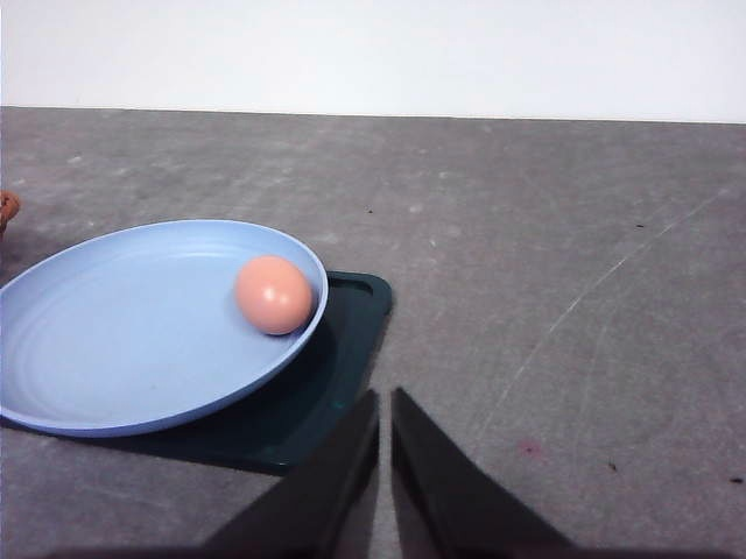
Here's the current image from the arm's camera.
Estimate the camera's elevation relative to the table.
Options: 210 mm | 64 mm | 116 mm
210 mm
